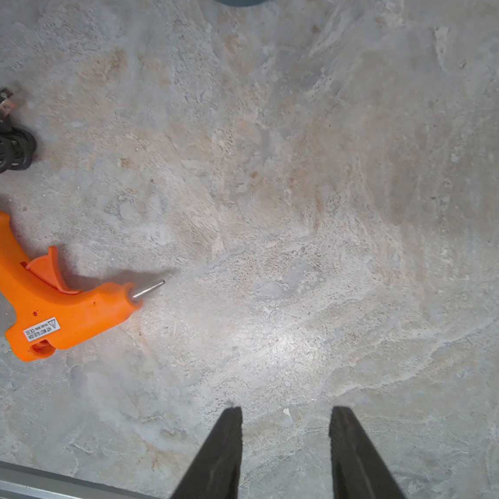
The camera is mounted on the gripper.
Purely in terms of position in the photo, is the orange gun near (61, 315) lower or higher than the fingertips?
Higher.

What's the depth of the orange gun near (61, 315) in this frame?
21.3 cm.

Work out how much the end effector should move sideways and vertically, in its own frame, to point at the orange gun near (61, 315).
Left 16.4 cm, then down 4.6 cm.

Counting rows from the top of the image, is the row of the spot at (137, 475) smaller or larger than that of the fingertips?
Larger.

